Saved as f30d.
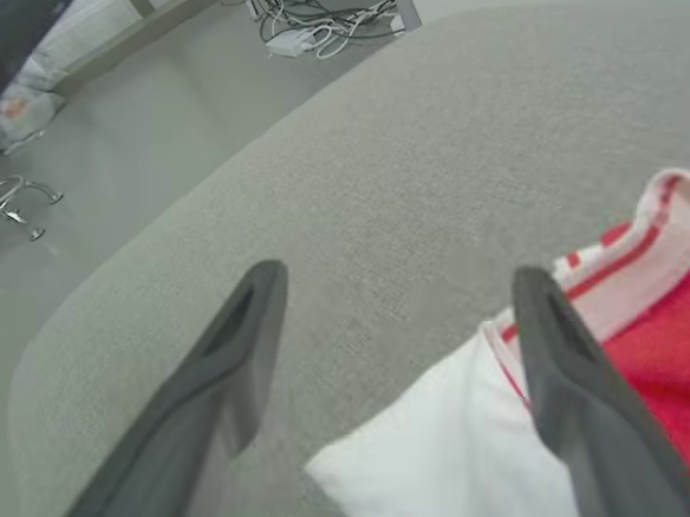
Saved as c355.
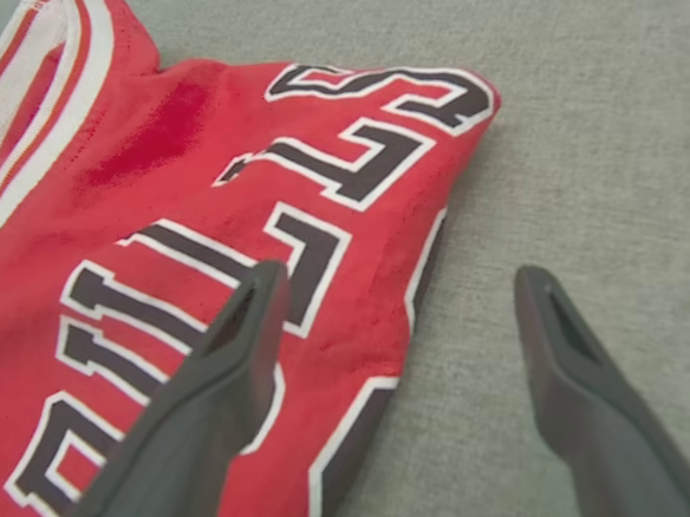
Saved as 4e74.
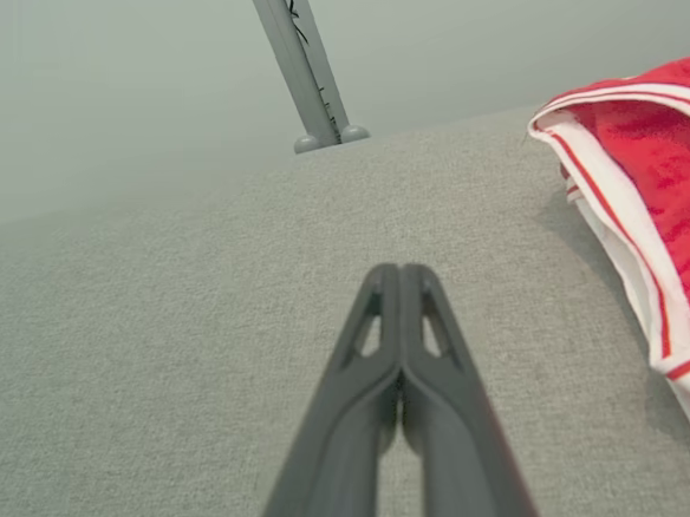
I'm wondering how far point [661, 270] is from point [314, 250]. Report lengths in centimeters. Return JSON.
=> {"result_cm": 20.2}
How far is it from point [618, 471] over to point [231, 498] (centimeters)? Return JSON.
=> {"result_cm": 15.4}
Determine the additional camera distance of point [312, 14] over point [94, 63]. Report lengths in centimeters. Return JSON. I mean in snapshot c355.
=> {"result_cm": 5.1}
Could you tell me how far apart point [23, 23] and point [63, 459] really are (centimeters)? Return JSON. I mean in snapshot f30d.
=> {"result_cm": 21.9}
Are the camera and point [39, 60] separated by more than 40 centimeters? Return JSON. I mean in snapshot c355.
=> {"result": false}
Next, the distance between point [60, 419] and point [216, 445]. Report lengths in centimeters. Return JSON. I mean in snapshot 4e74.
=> {"result_cm": 10.1}
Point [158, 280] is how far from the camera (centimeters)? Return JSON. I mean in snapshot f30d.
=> {"result_cm": 37.5}
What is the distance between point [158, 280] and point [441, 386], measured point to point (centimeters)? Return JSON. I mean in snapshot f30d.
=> {"result_cm": 24.8}
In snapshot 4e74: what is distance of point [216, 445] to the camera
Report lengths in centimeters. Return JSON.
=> {"result_cm": 26.9}
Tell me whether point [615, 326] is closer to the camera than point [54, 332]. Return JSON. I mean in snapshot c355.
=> {"result": true}
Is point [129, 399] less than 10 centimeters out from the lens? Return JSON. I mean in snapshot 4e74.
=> {"result": false}
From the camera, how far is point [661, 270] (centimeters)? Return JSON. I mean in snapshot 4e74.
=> {"result_cm": 22.0}
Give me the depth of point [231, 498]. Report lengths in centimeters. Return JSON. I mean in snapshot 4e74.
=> {"result_cm": 24.7}
